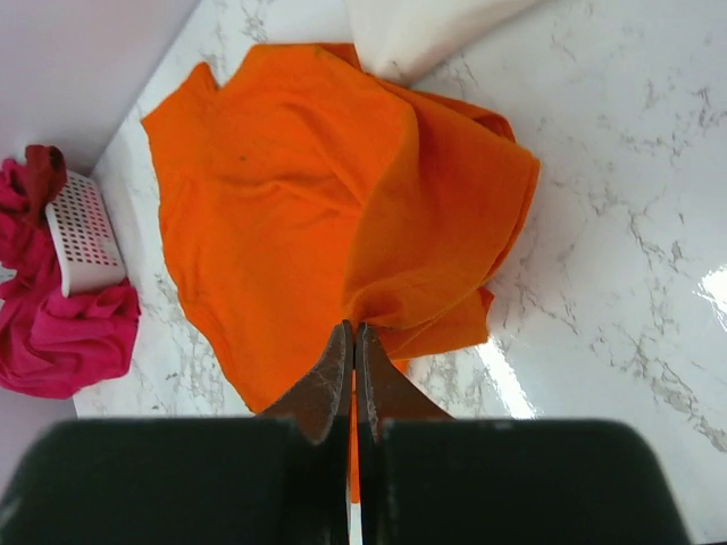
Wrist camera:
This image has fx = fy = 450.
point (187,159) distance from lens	584 mm.
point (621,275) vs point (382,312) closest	Point (382,312).
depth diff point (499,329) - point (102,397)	-420 mm.
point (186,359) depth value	610 mm.
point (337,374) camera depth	99 mm.
